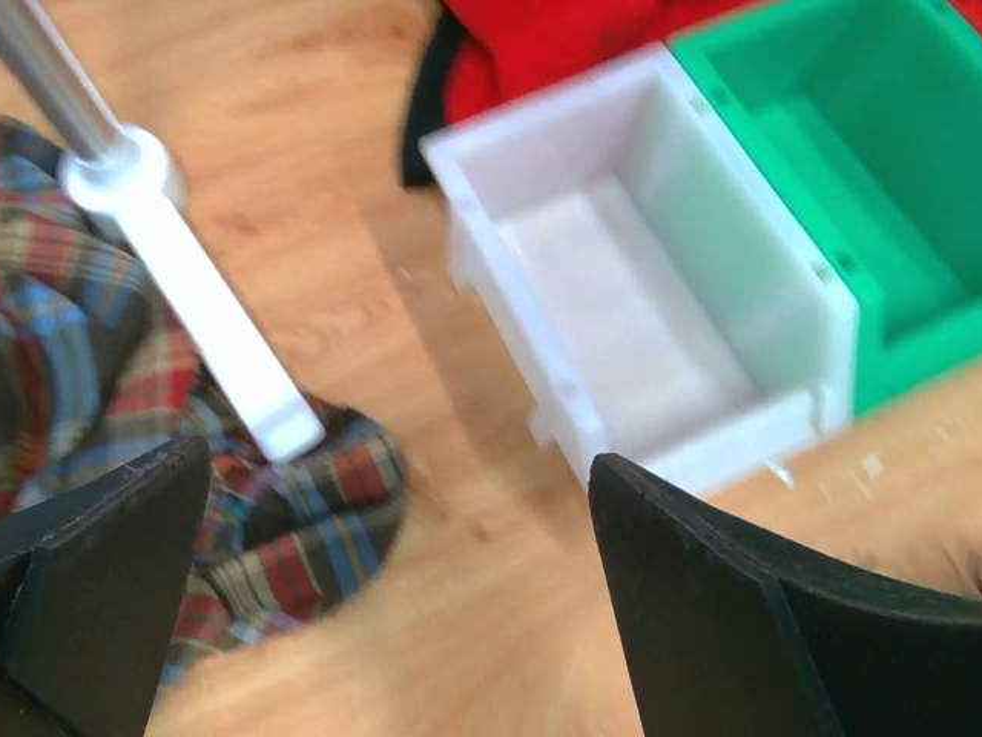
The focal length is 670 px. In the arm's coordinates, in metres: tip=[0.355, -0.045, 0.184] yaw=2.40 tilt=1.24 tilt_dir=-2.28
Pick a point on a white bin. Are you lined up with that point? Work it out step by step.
White bin: at (671, 303)
Where the gripper would land if lowered straight down: (432, 546)
Offset right in the image ≈ 0.123 m
Offset up in the image ≈ 0.122 m
Image right, in the arm's axes = (cos(yaw), sin(yaw)) = (cos(2.40), sin(2.40)) = (-0.737, 0.675)
Image up, in the arm's axes = (-sin(yaw), cos(yaw)) = (-0.675, -0.737)
Move = offset right · image right + offset up · image up = 0.123 · (-0.737, 0.675) + 0.122 · (-0.675, -0.737) = (-0.173, -0.007) m
New position = tip + move = (0.355, -0.045) + (-0.173, -0.007) = (0.182, -0.052) m
Distance to move = √((-0.173)² + (-0.007)²) = 0.173 m
Lined up (within 0.02 m)? 0.173 ≥ 0.02, so no
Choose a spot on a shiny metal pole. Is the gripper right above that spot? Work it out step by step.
Shiny metal pole: at (65, 103)
Where the gripper would land if lowered straight down: (432, 546)
Offset right in the image ≈ -0.161 m
Offset up in the image ≈ 0.181 m
Image right, in the arm's axes = (cos(yaw), sin(yaw)) = (cos(2.40), sin(2.40)) = (-0.737, 0.675)
Image up, in the arm's axes = (-sin(yaw), cos(yaw)) = (-0.675, -0.737)
Move = offset right · image right + offset up · image up = -0.161 · (-0.737, 0.675) + 0.181 · (-0.675, -0.737) = (-0.004, -0.242) m
New position = tip + move = (0.355, -0.045) + (-0.004, -0.242) = (0.351, -0.287) m
Distance to move = √((-0.004)² + (-0.242)²) = 0.242 m
Lined up (within 0.02 m)? 0.242 ≥ 0.02, so no
